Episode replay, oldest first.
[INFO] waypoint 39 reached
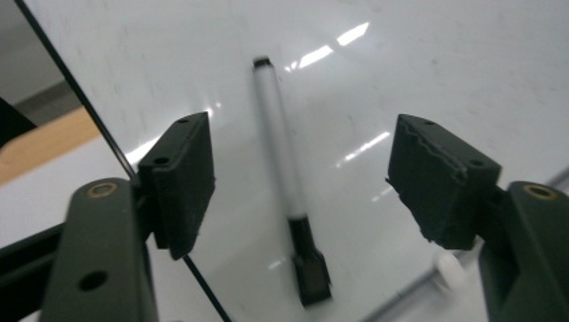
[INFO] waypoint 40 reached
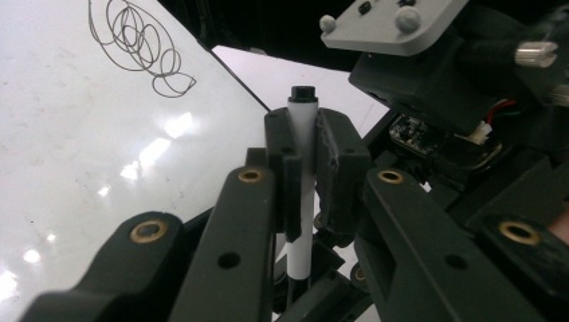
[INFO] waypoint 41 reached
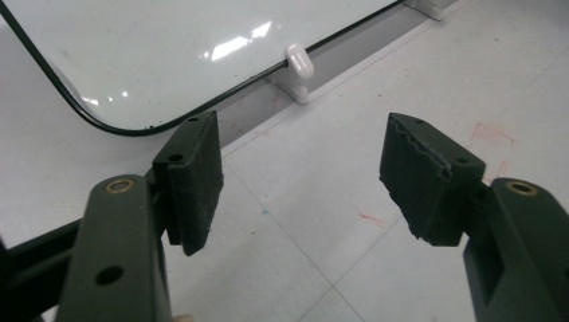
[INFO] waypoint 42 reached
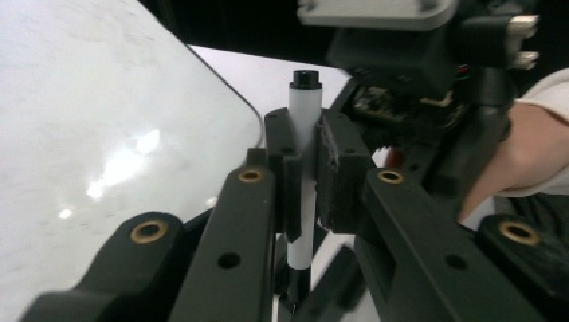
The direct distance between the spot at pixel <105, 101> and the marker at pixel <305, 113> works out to 7.1 inches.
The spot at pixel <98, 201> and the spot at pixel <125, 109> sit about 2.9 inches from each other.
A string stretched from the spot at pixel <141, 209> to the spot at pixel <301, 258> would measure 5.1 inches.
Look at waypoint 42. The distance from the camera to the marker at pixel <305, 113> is 4.2 inches.
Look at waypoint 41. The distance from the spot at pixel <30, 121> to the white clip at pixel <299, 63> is 6.8 inches.
